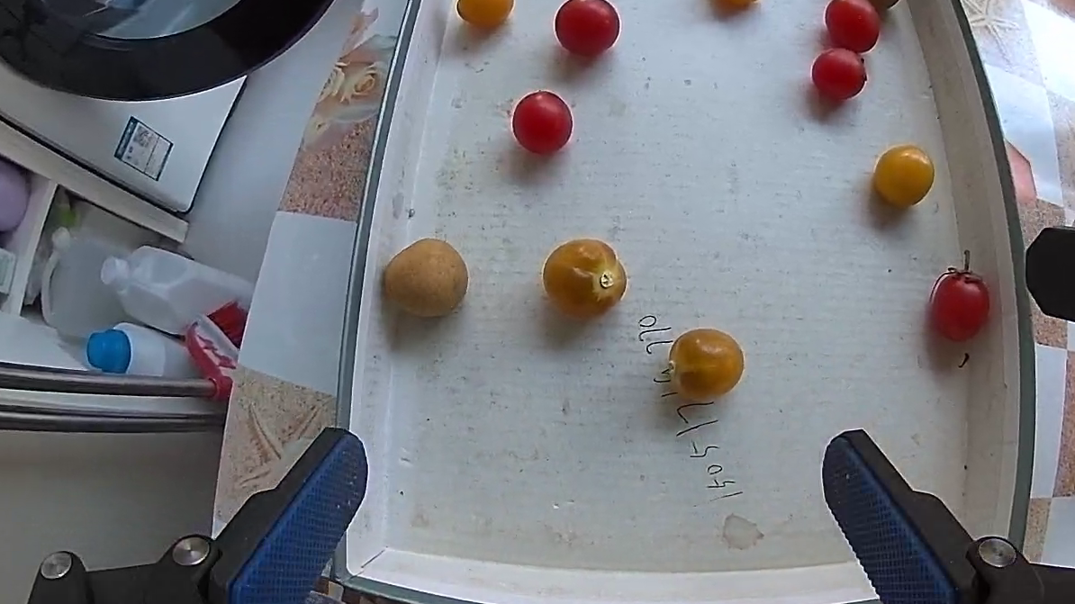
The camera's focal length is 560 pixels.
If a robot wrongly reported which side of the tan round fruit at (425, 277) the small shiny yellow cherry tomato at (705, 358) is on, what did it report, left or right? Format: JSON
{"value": "left"}

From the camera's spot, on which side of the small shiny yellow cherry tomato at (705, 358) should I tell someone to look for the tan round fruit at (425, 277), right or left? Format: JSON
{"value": "left"}

